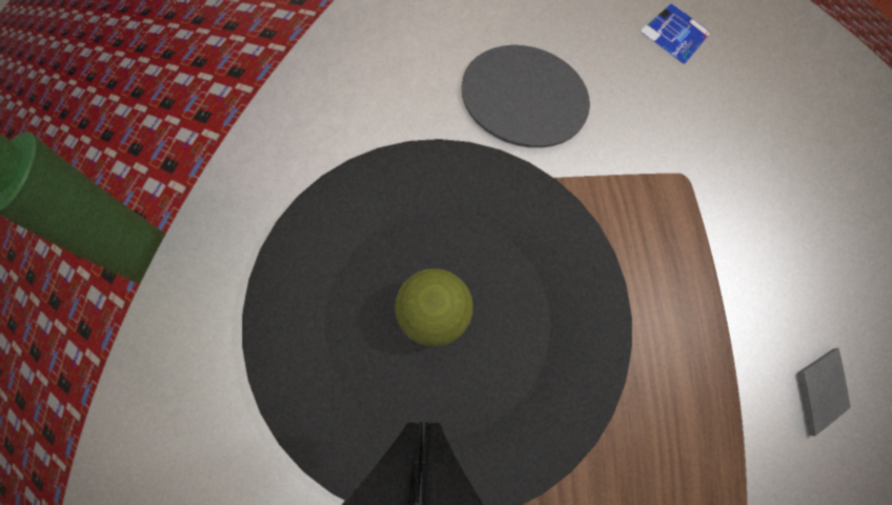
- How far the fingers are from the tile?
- roughly 0.329 m
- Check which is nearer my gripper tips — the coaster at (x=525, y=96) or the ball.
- My pick is the ball.
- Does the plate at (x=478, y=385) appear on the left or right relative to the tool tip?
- That's right.
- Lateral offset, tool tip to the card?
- Just about 0.245 m right.
